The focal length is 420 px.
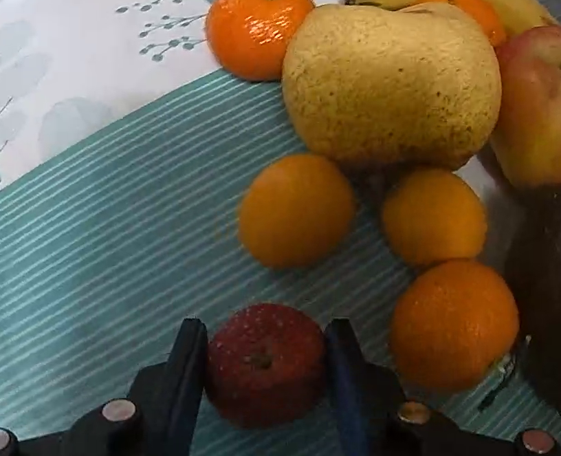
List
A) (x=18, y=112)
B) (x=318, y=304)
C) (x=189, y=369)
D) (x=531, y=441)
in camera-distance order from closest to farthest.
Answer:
(x=531, y=441) < (x=189, y=369) < (x=318, y=304) < (x=18, y=112)

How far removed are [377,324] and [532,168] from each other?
0.076 meters

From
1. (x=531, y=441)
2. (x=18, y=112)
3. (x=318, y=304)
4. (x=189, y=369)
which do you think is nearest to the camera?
(x=531, y=441)

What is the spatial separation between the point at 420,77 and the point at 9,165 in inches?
6.11

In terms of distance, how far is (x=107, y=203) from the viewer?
14.4cm

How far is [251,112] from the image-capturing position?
6.35 inches

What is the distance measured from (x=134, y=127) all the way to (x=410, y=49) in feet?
0.354

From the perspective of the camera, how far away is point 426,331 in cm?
10.4

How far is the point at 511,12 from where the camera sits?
16.5 cm

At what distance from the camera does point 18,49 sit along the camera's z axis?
6.72 inches

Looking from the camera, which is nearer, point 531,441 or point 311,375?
point 531,441

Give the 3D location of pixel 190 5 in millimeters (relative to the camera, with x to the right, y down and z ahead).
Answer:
(-43, -110, 184)

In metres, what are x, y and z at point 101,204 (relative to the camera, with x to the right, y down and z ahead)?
(-0.065, -0.008, 0.144)

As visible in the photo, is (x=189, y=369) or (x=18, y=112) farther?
(x=18, y=112)

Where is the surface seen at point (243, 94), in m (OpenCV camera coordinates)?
(-0.015, -0.054, 0.164)

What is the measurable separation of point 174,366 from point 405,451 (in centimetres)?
5.4

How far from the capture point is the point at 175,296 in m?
0.134

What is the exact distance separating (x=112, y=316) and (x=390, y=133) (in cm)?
10.3

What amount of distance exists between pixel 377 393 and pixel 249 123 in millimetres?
112

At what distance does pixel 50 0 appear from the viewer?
0.185 metres

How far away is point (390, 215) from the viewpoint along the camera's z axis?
0.126 meters

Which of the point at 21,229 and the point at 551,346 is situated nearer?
the point at 551,346

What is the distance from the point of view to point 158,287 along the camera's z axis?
13.4 cm
